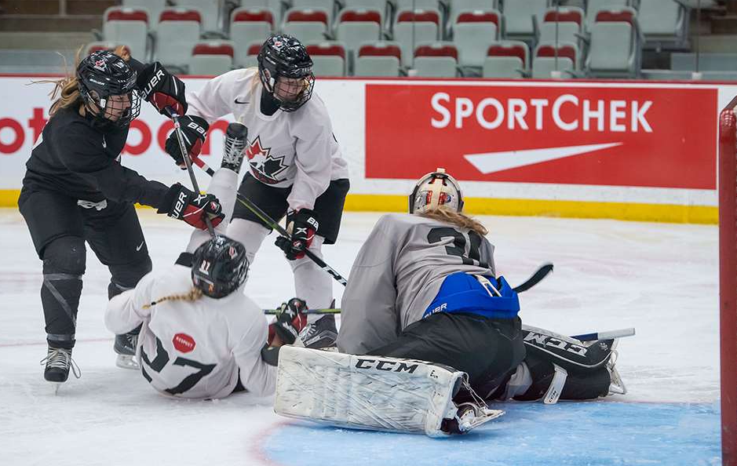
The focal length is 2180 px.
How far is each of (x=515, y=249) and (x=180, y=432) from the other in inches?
276

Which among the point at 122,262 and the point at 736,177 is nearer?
the point at 736,177

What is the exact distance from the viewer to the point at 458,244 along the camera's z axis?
643 centimetres

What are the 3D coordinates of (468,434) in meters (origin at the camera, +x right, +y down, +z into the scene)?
(0.27, 0.55, 5.98)

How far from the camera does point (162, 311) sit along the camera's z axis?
635 centimetres

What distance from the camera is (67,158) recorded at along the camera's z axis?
6.74m

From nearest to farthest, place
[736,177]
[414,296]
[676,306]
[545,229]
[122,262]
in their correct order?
[736,177] → [414,296] → [122,262] → [676,306] → [545,229]

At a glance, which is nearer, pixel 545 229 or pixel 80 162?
pixel 80 162

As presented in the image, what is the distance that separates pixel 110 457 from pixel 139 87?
2.49m

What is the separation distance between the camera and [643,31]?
17.4m

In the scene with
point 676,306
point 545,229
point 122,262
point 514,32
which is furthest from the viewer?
point 514,32

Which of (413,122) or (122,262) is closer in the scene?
(122,262)

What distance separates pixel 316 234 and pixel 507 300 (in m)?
2.15

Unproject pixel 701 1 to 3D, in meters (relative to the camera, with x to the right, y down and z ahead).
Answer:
(2.60, -1.81, 17.03)

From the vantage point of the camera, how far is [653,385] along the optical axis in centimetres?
720

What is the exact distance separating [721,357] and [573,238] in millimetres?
8629

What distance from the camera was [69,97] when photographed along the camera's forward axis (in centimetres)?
685

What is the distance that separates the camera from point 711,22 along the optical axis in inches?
684

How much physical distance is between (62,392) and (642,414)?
184cm

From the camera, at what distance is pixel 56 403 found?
6.64 metres

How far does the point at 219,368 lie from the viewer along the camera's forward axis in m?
6.49

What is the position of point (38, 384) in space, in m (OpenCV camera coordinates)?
(-1.07, 0.49, 7.06)

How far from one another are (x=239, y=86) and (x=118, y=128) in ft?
3.67
